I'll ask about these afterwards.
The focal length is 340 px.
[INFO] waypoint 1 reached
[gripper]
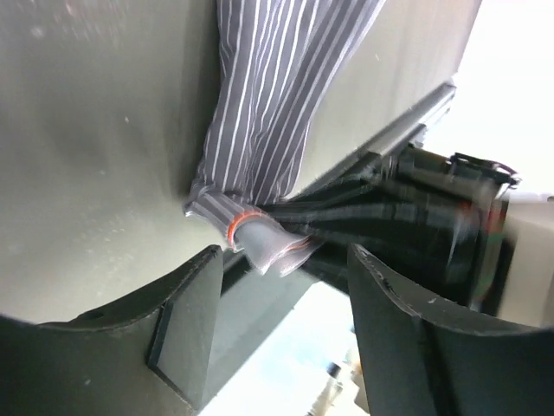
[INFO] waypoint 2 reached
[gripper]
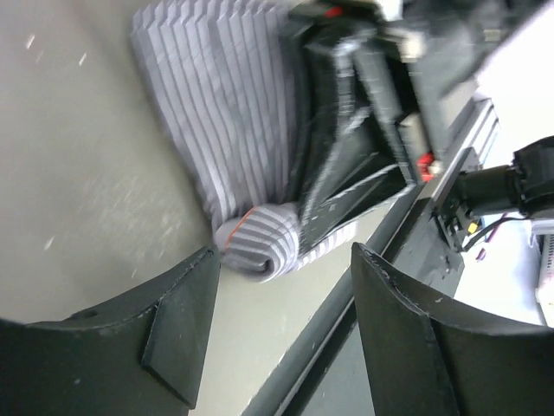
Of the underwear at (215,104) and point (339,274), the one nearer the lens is the underwear at (215,104).
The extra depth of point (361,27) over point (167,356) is 50 mm.
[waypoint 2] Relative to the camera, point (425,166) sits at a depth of 183 mm.
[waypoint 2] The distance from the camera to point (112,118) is 174 mm.
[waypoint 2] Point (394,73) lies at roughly 152 mm from the camera.
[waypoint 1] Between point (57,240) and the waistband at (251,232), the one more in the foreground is point (57,240).
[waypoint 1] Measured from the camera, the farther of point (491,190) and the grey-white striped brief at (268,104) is the grey-white striped brief at (268,104).
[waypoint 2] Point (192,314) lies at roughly 108 mm from the camera.
